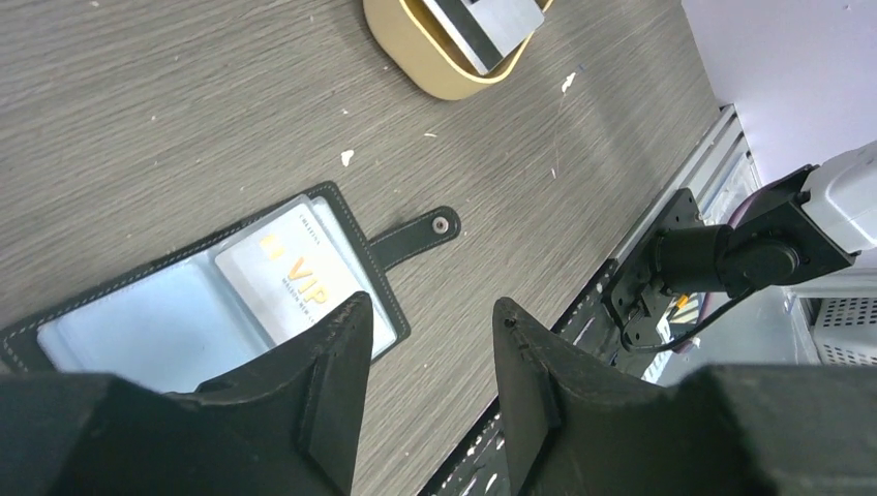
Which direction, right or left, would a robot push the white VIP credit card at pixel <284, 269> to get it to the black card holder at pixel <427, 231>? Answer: right
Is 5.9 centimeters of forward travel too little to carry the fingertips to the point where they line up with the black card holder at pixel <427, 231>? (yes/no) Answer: yes
